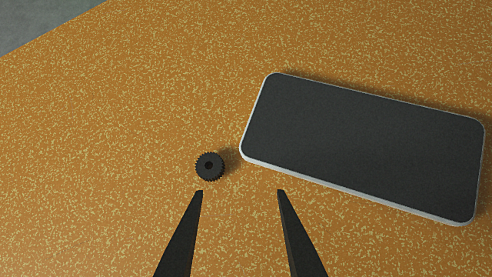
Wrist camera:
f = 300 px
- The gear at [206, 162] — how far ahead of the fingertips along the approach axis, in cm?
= 4.2
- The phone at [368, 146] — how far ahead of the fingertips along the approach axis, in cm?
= 3.4
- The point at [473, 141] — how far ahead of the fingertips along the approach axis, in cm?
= 2.6
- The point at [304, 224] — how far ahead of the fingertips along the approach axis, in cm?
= 0.9
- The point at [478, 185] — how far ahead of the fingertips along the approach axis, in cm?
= 0.6
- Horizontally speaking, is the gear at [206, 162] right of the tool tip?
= no
